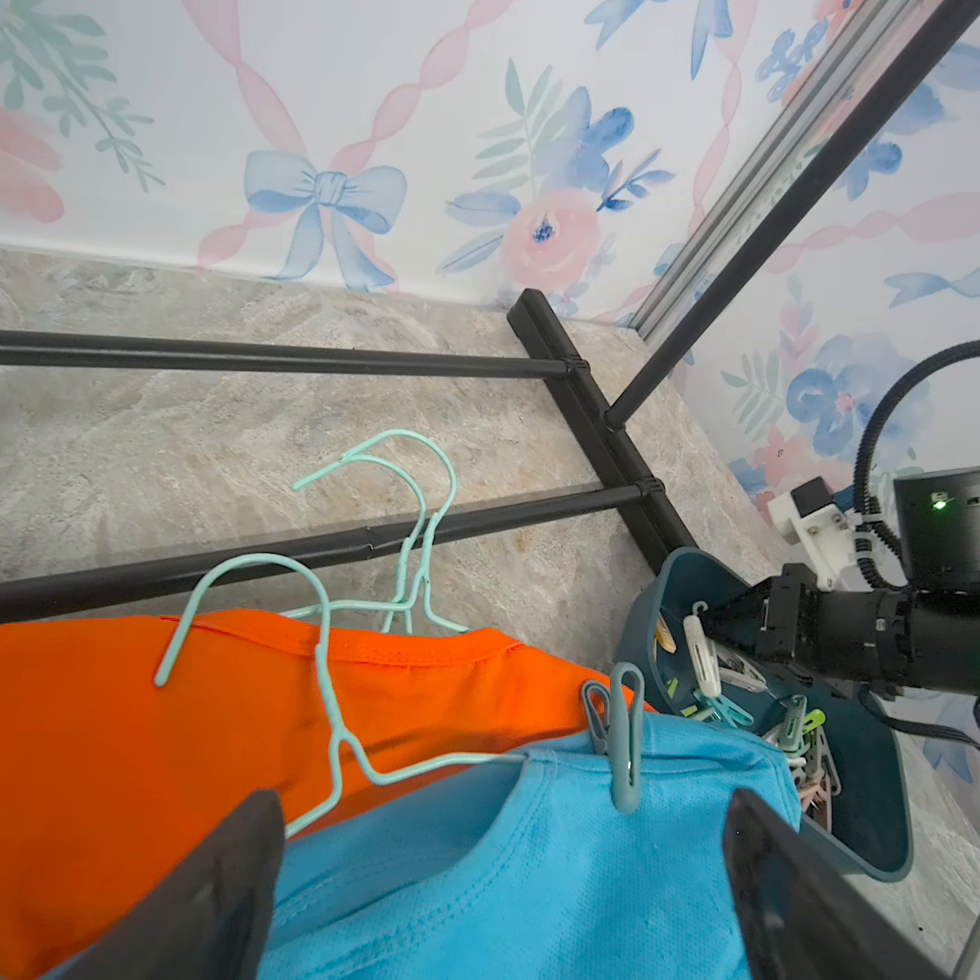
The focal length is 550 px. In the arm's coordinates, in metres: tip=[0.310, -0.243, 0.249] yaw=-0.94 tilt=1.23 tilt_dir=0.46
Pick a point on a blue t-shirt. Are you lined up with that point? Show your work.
Blue t-shirt: at (497, 875)
Spot straight below the gripper: (341, 903)
Error right in the image: about 0.048 m
Error up in the image: about 0.008 m
Image right, in the arm's axes = (cos(yaw), sin(yaw)) = (cos(-0.94), sin(-0.94)) = (0.590, -0.808)
Image up, in the arm's axes = (-sin(yaw), cos(yaw)) = (0.808, 0.590)
Move = error right * image right + error up * image up = 0.048 * (0.590, -0.808) + 0.008 * (0.808, 0.590) = (0.035, -0.034) m
Target = tip + move = (0.310, -0.243) + (0.035, -0.034) = (0.345, -0.277) m
Distance to move = sqrt(0.035^2 + (-0.034)^2) = 0.049 m
Lined up (within 0.02 m)? 0.049 >= 0.02, so no
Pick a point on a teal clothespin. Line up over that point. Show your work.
Teal clothespin: at (617, 729)
Spot straight below the gripper: (341, 903)
Error right in the image: about 0.112 m
Error up in the image: about 0.067 m
Image right, in the arm's axes = (cos(yaw), sin(yaw)) = (cos(-0.94), sin(-0.94)) = (0.590, -0.808)
Image up, in the arm's axes = (-sin(yaw), cos(yaw)) = (0.808, 0.590)
Move = error right * image right + error up * image up = 0.112 * (0.590, -0.808) + 0.067 * (0.808, 0.590) = (0.120, -0.051) m
Target = tip + move = (0.310, -0.243) + (0.120, -0.051) = (0.430, -0.294) m
Distance to move = sqrt(0.120^2 + (-0.051)^2) = 0.130 m
Lined up to begin with (within 0.02 m)? 0.130 >= 0.02, so no
